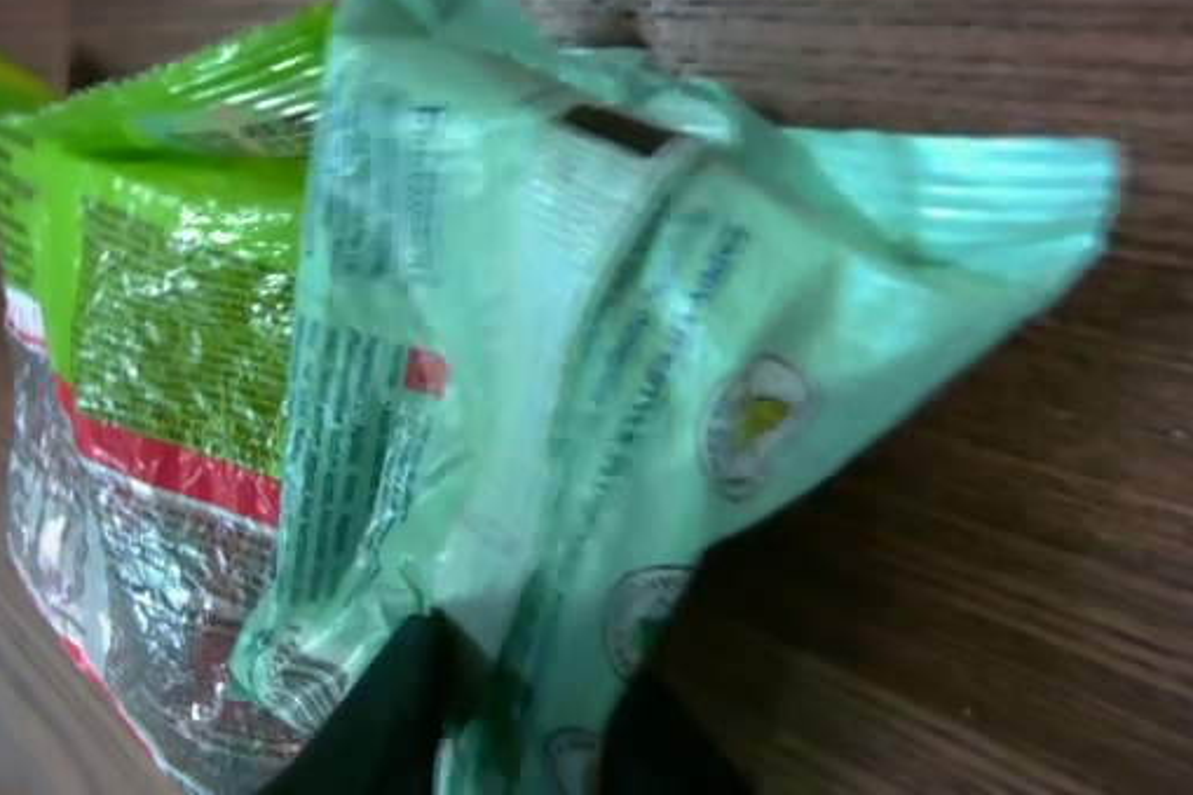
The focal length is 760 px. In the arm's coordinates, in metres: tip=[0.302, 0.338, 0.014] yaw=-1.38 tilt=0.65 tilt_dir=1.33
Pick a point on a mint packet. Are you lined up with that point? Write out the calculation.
Mint packet: pixel (662, 352)
Spot straight below the gripper: (511, 650)
Gap right in the picture ≈ 0.025 m
Gap up in the picture ≈ 0.041 m
Picture right, in the arm's axes = (cos(yaw), sin(yaw)) = (cos(-1.38), sin(-1.38)) = (0.190, -0.982)
Picture up, in the arm's axes = (-sin(yaw), cos(yaw)) = (0.982, 0.190)
Move = gap right × picture right + gap up × picture up = 0.025 × (0.190, -0.982) + 0.041 × (0.982, 0.190) = (0.045, -0.017) m
Goal = tip + move = (0.302, 0.338) + (0.045, -0.017) = (0.347, 0.321) m
Distance to move = √(0.045² + (-0.017)²) = 0.048 m
Lined up (within 0.02 m)? 0.048 ≥ 0.02, so no
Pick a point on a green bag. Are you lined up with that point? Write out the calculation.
Green bag: pixel (146, 352)
Spot straight below the gripper: (511, 650)
Gap right in the picture ≈ -0.074 m
Gap up in the picture ≈ 0.032 m
Picture right, in the arm's axes = (cos(yaw), sin(yaw)) = (cos(-1.38), sin(-1.38)) = (0.190, -0.982)
Picture up, in the arm's axes = (-sin(yaw), cos(yaw)) = (0.982, 0.190)
Move = gap right × picture right + gap up × picture up = -0.074 × (0.190, -0.982) + 0.032 × (0.982, 0.190) = (0.017, 0.079) m
Goal = tip + move = (0.302, 0.338) + (0.017, 0.079) = (0.319, 0.417) m
Distance to move = √(0.017² + 0.079²) = 0.081 m
Lined up (within 0.02 m)? 0.081 ≥ 0.02, so no
